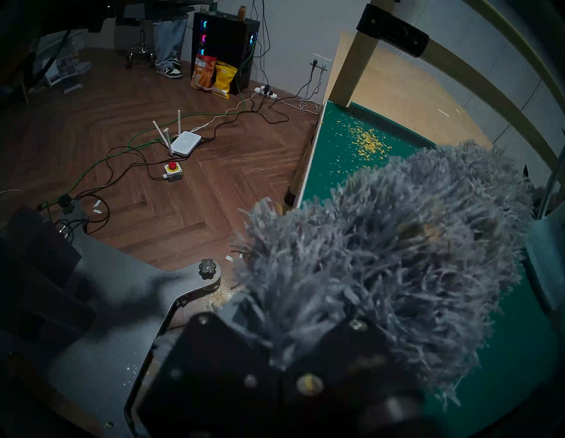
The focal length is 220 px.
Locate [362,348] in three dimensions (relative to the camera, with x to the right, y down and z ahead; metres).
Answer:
(0.027, 0.042, 0.065)

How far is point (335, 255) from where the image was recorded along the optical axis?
3.58 inches

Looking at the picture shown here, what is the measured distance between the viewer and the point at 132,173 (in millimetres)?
1032

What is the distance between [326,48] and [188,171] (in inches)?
62.84

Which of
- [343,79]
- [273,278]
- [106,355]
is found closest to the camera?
[273,278]

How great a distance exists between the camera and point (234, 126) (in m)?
1.49

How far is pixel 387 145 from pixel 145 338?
2.649 feet

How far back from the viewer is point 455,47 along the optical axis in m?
1.34

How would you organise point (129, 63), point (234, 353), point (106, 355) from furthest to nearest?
point (129, 63) → point (106, 355) → point (234, 353)

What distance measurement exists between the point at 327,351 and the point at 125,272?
866 millimetres

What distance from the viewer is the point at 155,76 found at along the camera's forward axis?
1646mm

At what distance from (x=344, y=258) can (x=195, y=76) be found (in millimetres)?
1999

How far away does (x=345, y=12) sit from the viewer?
4.613ft

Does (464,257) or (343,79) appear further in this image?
(343,79)

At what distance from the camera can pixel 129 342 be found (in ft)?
1.92

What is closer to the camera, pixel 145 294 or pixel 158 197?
pixel 145 294

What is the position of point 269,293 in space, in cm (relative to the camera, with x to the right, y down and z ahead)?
(-0.4, 3.0, 8.7)

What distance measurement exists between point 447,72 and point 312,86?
2.07 m

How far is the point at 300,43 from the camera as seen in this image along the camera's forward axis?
5.477 ft

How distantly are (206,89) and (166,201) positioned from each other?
1.17 meters

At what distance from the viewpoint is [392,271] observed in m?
0.09

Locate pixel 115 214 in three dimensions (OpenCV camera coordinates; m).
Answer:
(-0.733, -0.019, 0.887)

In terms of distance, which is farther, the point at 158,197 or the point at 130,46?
the point at 130,46
